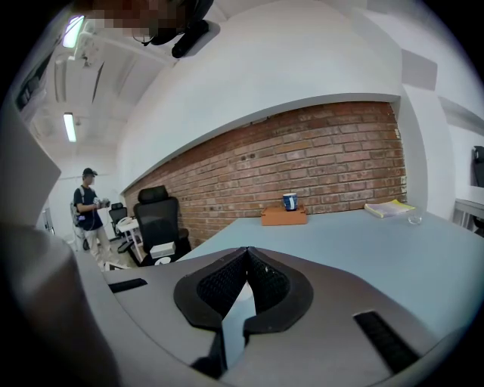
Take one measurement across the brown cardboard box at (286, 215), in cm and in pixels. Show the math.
Actual span ≈ 23.7 cm
Endpoints: (261, 217), (305, 214)
Span in pixels = √((305 - 261)² + (217 - 214)²) = 44 px
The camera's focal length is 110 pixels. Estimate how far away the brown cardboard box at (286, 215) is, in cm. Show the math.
Distance from the camera = focal length · actual span / span in pixels = 110 · 23.7 / 44 = 59.2 cm
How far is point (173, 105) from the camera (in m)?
0.873
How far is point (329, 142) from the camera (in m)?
0.555
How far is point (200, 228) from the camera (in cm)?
110.0
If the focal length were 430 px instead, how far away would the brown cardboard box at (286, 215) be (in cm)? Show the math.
Distance from the camera = focal length · actual span / span in pixels = 430 · 23.7 / 44 = 231.6 cm
